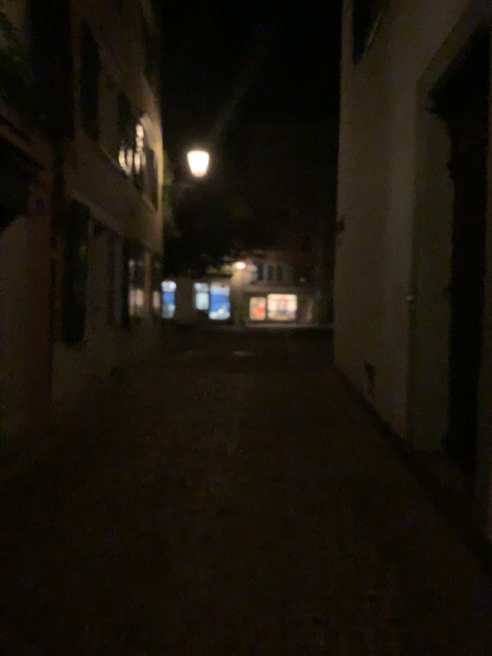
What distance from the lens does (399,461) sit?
15.3ft

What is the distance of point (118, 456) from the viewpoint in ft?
15.5

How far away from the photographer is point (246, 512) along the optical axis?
367cm

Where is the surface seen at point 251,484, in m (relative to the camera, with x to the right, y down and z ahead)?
(0.05, 1.23, 4.16)

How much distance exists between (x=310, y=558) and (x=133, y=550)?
100 cm

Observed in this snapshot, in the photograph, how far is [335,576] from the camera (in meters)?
2.89

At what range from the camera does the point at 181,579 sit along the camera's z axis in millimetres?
2875

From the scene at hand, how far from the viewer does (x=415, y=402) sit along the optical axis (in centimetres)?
452

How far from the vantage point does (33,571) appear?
290 centimetres

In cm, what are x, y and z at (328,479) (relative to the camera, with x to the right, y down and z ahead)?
(64, 122, 425)

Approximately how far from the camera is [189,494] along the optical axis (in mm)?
3973

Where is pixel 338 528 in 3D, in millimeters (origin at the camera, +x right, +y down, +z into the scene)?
(580, 1287, 3443)

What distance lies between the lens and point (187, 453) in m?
4.84

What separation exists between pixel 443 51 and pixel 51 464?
14.1ft

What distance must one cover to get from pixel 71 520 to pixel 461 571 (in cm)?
231
